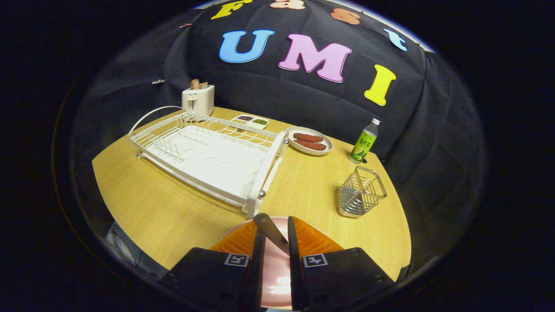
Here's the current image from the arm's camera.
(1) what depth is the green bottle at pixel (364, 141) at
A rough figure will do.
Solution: 18 inches
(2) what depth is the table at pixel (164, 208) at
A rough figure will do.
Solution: 7 inches
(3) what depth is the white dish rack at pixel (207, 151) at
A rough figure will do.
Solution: 14 inches
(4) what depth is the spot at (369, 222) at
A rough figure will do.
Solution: 11 inches
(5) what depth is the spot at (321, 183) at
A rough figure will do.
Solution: 14 inches
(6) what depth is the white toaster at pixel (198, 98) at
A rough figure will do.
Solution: 17 inches
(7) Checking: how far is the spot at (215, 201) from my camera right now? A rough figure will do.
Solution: 10 inches
